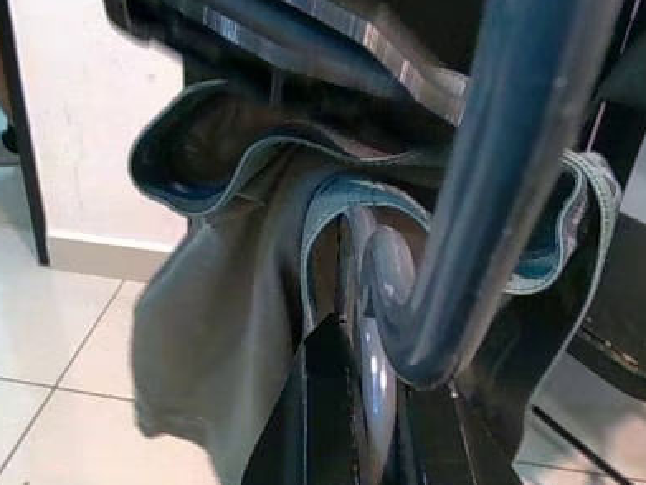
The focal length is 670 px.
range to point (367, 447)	0.073 metres.
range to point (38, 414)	1.032 metres.
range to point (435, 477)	0.069 metres.
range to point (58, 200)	1.246 metres.
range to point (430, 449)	0.072 metres.
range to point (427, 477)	0.069 metres.
